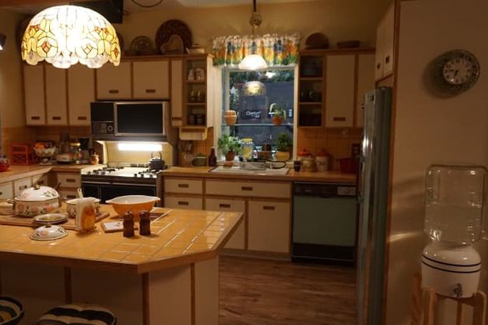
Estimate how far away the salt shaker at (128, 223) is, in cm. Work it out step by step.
Endpoints: (128, 211), (129, 237)
Actual size ≈ 13.3 cm
Size in the image = sqrt((129 - 128)^2 + (237 - 211)^2) = 26 px
Focal length ≈ 450 px
Distance from the camera = focal length * actual size / size in the image = 450 * 13.3 / 26 = 230.2 cm
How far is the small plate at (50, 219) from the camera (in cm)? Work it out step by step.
Endpoints: (33, 219), (68, 217)
Actual size ≈ 19.8 cm
Size in the image = sqrt((68 - 33)^2 + (219 - 217)^2) = 35 px
Distance from the camera = focal length * actual size / size in the image = 450 * 19.8 / 35 = 254.6 cm
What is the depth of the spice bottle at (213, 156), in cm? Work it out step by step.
Endpoints: (212, 147), (212, 166)
Actual size ≈ 22.0 cm
Size in the image = 166 - 147 = 19 px
Distance from the camera = focal length * actual size / size in the image = 450 * 22.0 / 19 = 521.1 cm
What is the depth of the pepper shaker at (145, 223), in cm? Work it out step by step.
Endpoints: (144, 211), (145, 236)
Actual size ≈ 12.8 cm
Size in the image = sqrt((145 - 144)^2 + (236 - 211)^2) = 25 px
Distance from the camera = focal length * actual size / size in the image = 450 * 12.8 / 25 = 230.4 cm
